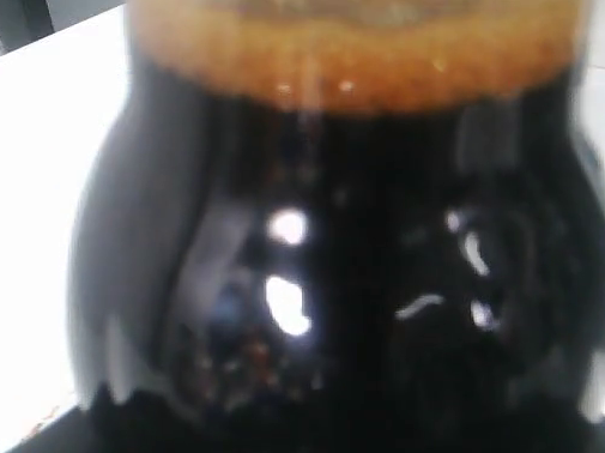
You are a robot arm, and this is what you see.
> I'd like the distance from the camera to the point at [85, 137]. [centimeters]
roughly 44.0 cm
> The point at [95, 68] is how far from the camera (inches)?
roughly 21.3 in
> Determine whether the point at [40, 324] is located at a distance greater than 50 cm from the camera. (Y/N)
N
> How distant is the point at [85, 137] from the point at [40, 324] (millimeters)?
roughly 185 mm
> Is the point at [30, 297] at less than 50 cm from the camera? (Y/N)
Y
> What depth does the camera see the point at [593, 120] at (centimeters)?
roughly 46.3 cm
